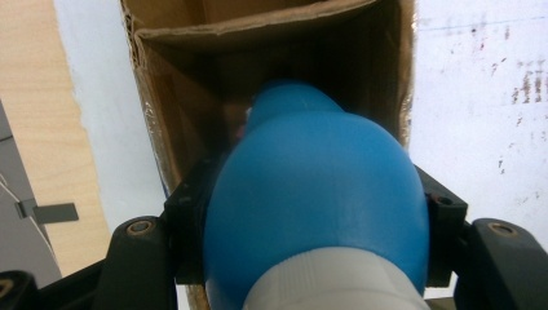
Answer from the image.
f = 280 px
closer to viewer the spot at (295, 164) vs the white cap located at (336, 284): the white cap located at (336, 284)
closer to viewer the blue bottle located at (310, 194) vs the spot at (505, 101): the blue bottle located at (310, 194)
closer to viewer the spot at (76, 18) vs the spot at (348, 138): the spot at (348, 138)
closer to viewer the spot at (326, 14) vs the spot at (122, 40): the spot at (326, 14)
point-to-point distance the blue bottle located at (310, 194)–the white cap located at (336, 284): 0.022 m
depth at the spot at (336, 178): 0.067 m
Euclidean distance the spot at (336, 178) to the spot at (505, 101): 0.306 m
